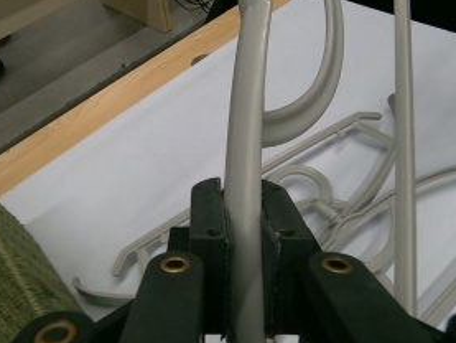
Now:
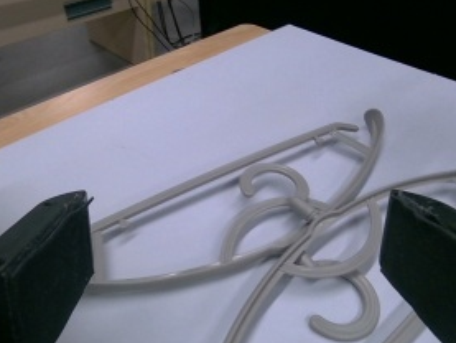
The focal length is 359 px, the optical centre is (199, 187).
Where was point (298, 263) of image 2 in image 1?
hidden
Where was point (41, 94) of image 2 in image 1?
[64, 70]
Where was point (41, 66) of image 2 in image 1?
[60, 39]
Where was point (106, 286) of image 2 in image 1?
hidden
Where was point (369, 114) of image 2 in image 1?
[392, 98]
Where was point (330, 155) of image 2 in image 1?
[353, 146]
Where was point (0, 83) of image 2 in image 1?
[23, 62]
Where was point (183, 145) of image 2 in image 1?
[210, 148]
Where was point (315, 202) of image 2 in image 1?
[338, 202]
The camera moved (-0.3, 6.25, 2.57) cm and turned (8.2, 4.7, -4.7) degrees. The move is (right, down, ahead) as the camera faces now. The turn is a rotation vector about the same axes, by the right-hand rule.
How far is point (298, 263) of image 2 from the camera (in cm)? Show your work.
Match in image 1: hidden, so can't triangulate
Estimated depth ≈ 28.9 cm
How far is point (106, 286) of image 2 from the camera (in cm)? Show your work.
Match in image 1: hidden, so can't triangulate
Estimated depth ≈ 27.1 cm
